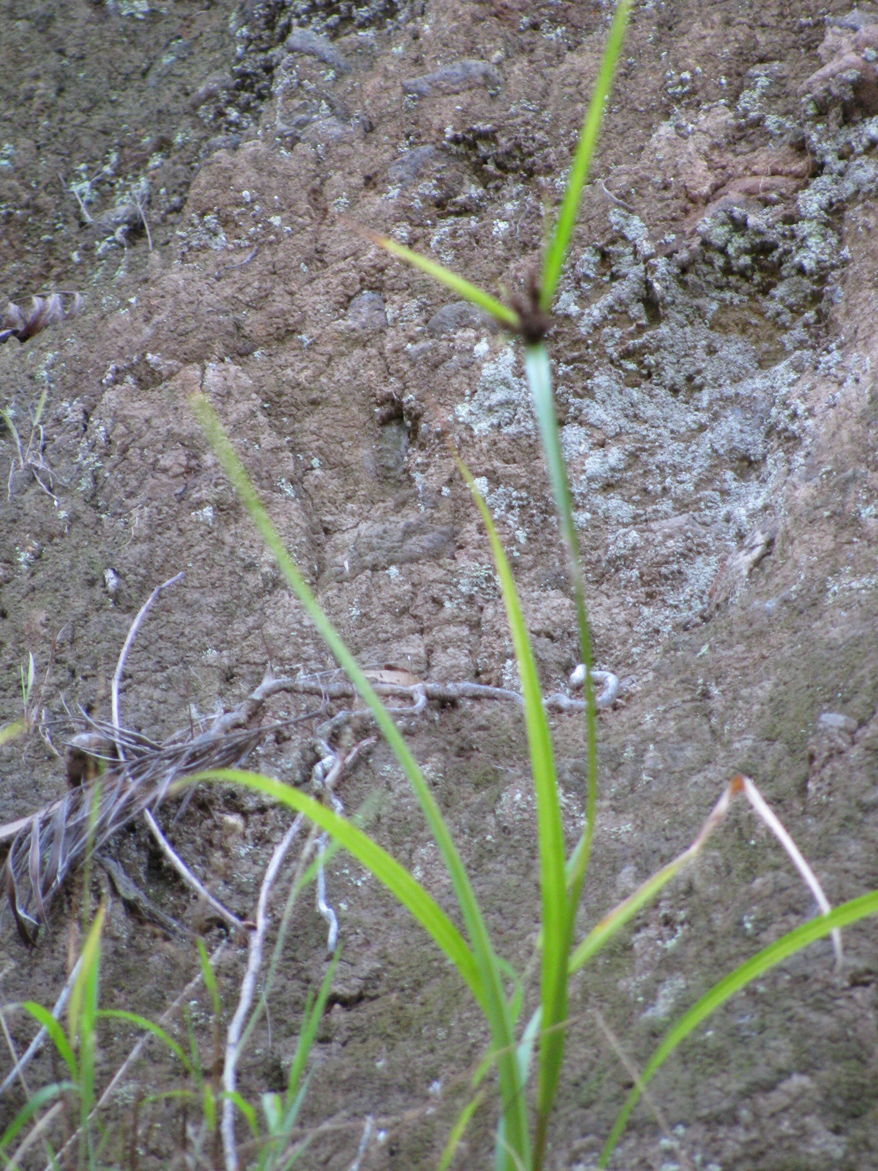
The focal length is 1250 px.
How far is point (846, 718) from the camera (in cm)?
72.8
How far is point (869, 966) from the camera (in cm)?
58.0
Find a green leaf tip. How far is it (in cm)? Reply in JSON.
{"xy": [452, 281], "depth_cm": 44.9}
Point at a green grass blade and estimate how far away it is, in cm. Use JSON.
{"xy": [547, 821], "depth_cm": 49.3}
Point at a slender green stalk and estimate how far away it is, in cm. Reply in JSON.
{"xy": [571, 541], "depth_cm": 44.3}
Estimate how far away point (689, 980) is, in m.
0.635
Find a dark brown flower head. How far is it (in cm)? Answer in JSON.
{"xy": [530, 312], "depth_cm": 40.0}
